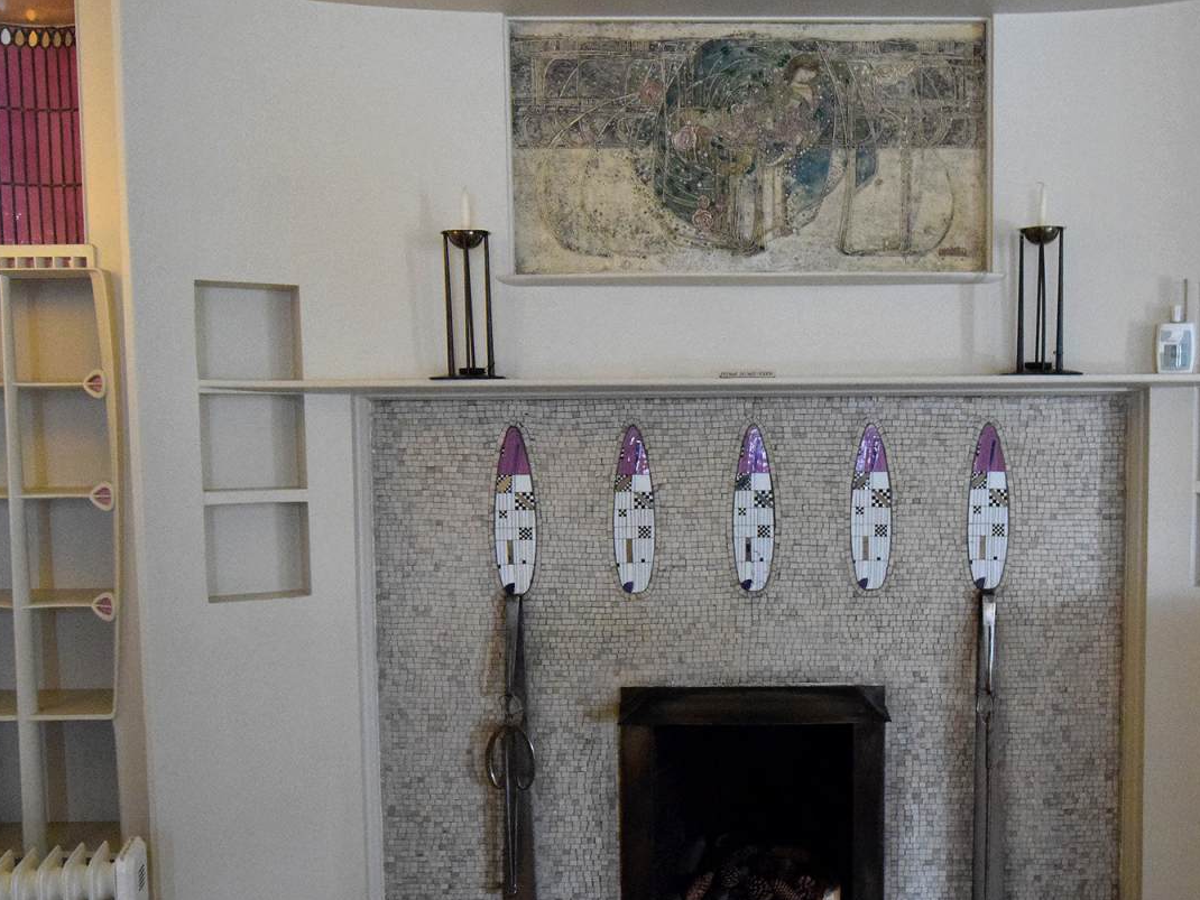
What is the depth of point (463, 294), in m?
2.398
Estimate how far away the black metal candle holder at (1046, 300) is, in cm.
242.4
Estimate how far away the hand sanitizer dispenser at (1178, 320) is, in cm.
239.8
